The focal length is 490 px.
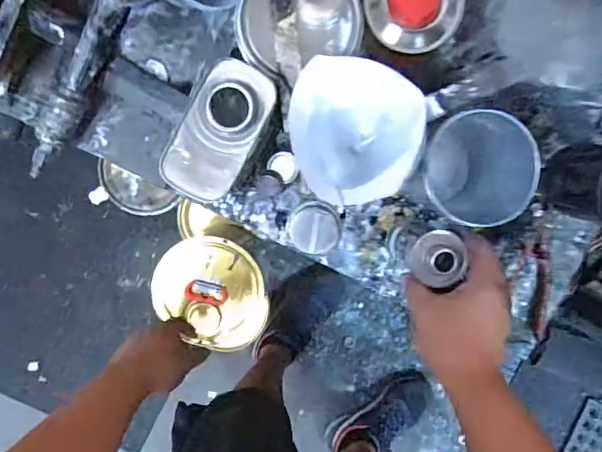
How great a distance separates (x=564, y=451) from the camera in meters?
1.196

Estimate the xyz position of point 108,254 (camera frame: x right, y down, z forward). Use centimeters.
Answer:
(-43.2, 6.5, 110.7)

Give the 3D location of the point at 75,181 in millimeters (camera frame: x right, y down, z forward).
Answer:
(-493, -97, 1083)

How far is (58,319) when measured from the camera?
3.691 ft

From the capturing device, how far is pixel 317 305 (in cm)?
111.3

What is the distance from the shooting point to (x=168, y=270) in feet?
2.366

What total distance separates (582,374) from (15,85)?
4.325 feet

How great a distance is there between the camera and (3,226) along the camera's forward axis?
1.107m

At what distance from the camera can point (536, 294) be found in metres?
0.579

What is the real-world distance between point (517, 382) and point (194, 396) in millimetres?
759

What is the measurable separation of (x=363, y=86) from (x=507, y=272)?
0.280 meters

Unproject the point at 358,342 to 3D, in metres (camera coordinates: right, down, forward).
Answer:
(0.137, 0.277, 1.156)

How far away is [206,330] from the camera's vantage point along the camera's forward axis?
0.738 meters

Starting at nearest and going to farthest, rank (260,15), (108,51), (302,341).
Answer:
(260,15), (108,51), (302,341)

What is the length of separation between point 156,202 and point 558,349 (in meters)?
1.029

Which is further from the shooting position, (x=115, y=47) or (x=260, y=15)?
(x=115, y=47)

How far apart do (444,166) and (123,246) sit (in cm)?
78.5

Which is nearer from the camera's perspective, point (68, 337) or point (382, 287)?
point (382, 287)

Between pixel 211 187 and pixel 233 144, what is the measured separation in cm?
3.9

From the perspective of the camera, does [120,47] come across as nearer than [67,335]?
Yes

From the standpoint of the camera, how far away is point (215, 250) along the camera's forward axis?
71.2 cm

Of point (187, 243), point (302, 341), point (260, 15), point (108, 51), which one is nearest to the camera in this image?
point (260, 15)

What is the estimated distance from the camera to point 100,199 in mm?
1095
